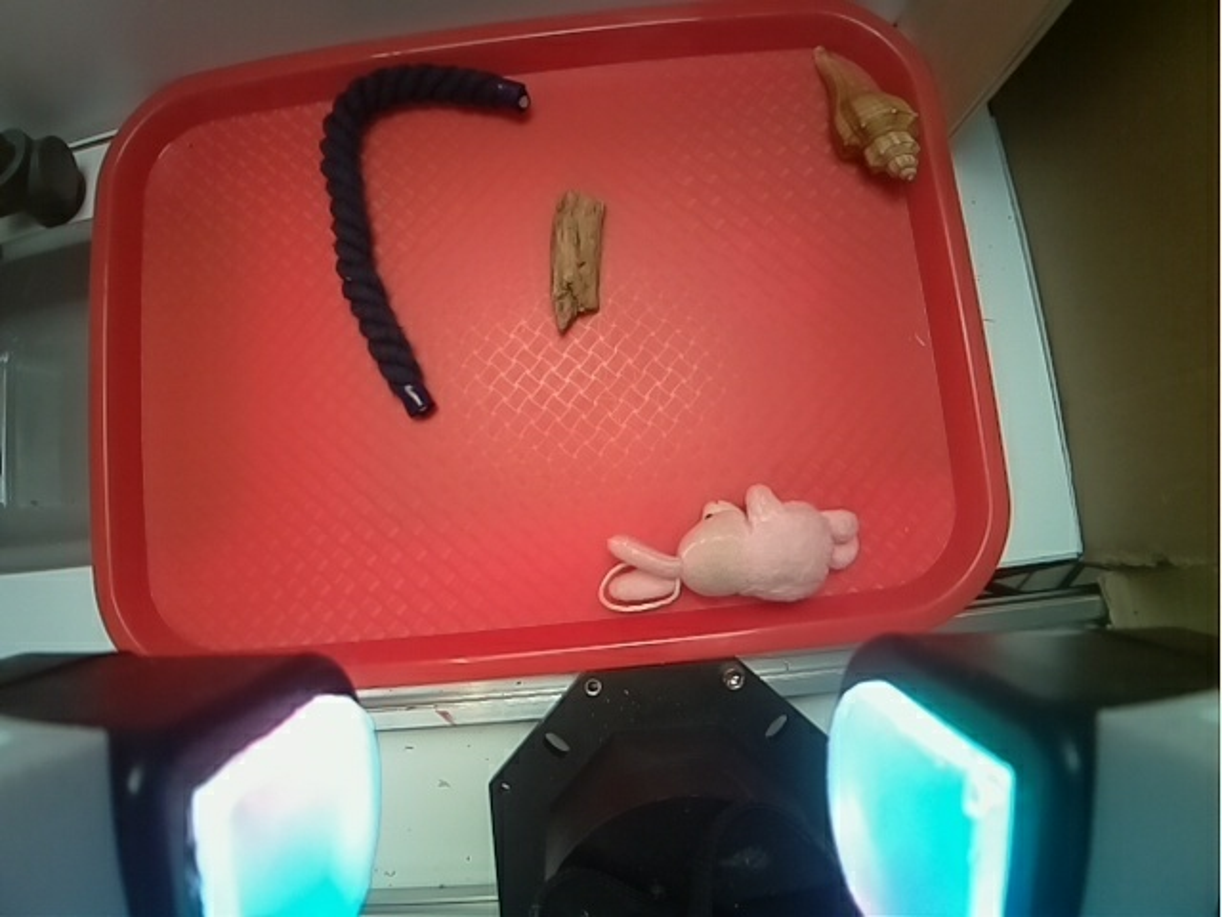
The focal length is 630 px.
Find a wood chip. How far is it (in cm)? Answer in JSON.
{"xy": [575, 255], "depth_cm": 28.7}
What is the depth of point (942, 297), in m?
0.279
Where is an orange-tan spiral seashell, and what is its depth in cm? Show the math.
Pixel: (869, 115)
Edges: (838, 150), (882, 89)
Size in the image = √((882 − 838)² + (150 − 89)²) = 75 px
Actual size ≈ 3.1 cm
Distance from the camera = focal length × actual size ÷ size in the image = 630 × 3.1 ÷ 75 = 26.0 cm
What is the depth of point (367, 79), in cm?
29.6
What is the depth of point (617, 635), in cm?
26.8
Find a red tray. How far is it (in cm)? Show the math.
Pixel: (193, 556)
Edges: (93, 393), (975, 304)
Size in the image = √((975 − 93)² + (393 − 304)²) = 886 px
Actual size ≈ 40.7 cm
Distance from the camera = focal length × actual size ÷ size in the image = 630 × 40.7 ÷ 886 = 28.9 cm
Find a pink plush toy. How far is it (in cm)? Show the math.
Pixel: (755, 547)
Edges: (609, 545), (857, 542)
Size in the image = √((857 − 609)² + (545 − 542)²) = 248 px
Actual size ≈ 10.7 cm
Distance from the camera = focal length × actual size ÷ size in the image = 630 × 10.7 ÷ 248 = 27.2 cm
